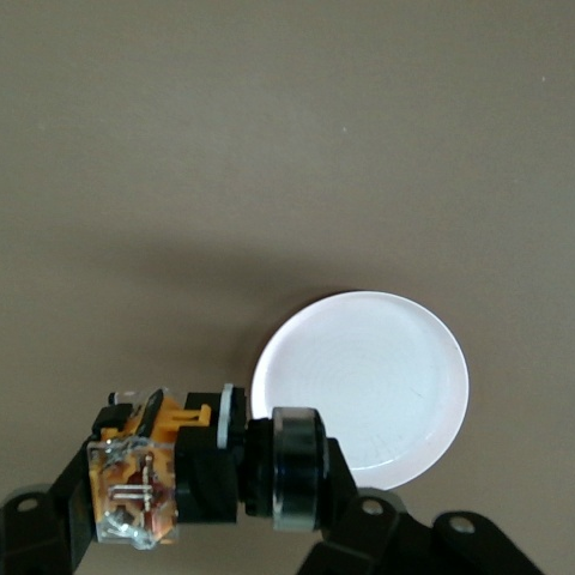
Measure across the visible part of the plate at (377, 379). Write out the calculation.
True size ≈ 18.1 cm
Edges: (284, 325), (454, 437)
Size in pixels = √((454 - 284)² + (437 - 325)²) = 204 px
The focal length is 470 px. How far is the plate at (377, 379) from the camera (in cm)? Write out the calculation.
Distance = focal length × true size / size in pixels = 470 × 18.1 / 204 = 41.7 cm
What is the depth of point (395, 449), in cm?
41.9
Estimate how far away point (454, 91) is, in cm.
36.5
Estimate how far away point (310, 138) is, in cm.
37.1
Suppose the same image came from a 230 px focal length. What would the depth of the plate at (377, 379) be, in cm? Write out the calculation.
Distance = focal length × true size / size in pixels = 230 × 18.1 / 204 = 20.4 cm
